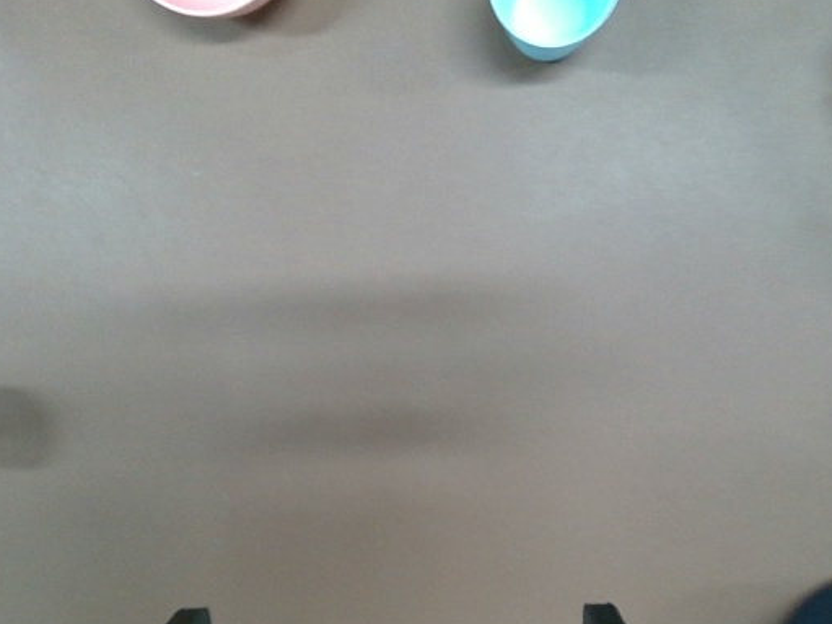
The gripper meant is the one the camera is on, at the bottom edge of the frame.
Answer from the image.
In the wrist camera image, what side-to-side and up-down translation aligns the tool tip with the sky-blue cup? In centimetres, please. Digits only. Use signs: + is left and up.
(-9.0, 28.1)

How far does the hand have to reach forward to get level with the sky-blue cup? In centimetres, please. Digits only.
30.2

